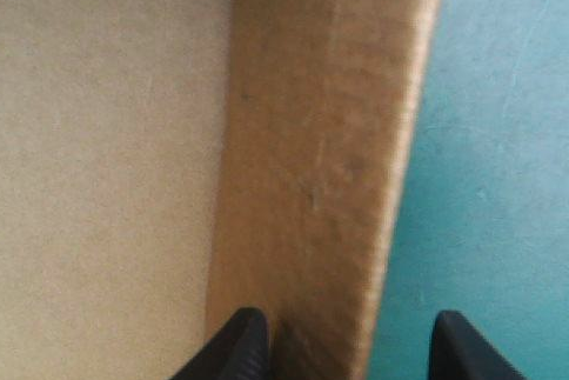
1. Turning the picture 90 degrees clockwise into portrait, which half would hold the teal-green cover at (559, 220), the bottom or top?
Bottom
2. Where would you grab the box at (191, 125), its right or left side, to pull it out toward the nearest side edge of the image?
Left
3. Splitting the photo down the middle, which half would be safe to throw away if the part of the box at (191, 125) is needed, right or left?
Right
